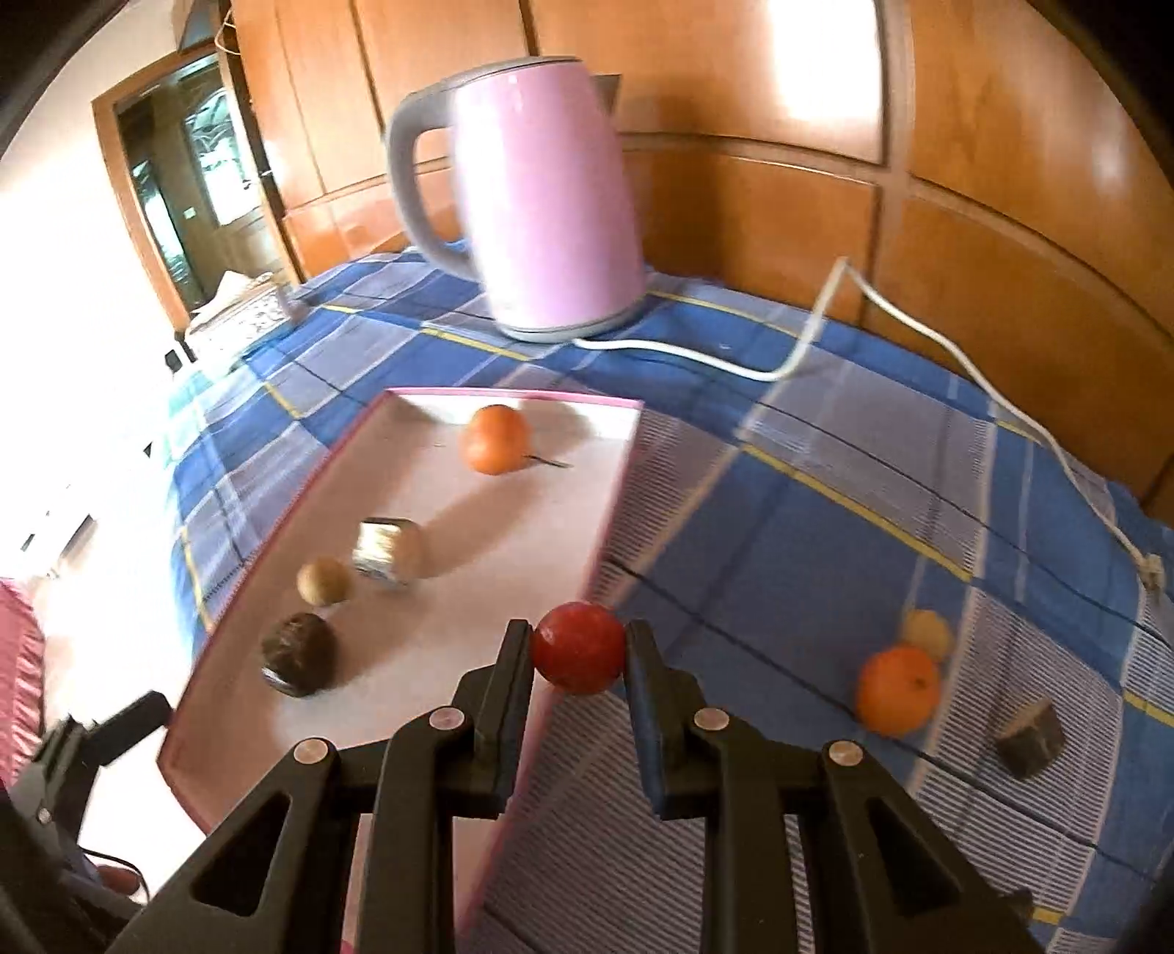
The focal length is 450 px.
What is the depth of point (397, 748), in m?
0.065
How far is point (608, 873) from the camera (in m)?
0.126
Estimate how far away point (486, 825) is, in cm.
13.9
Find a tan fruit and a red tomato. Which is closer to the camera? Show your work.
Tan fruit: pixel (927, 633), depth ≈ 15.1 cm
Red tomato: pixel (578, 657), depth ≈ 10.5 cm
Compare the depths: 10.5 < 15.1
Answer: red tomato
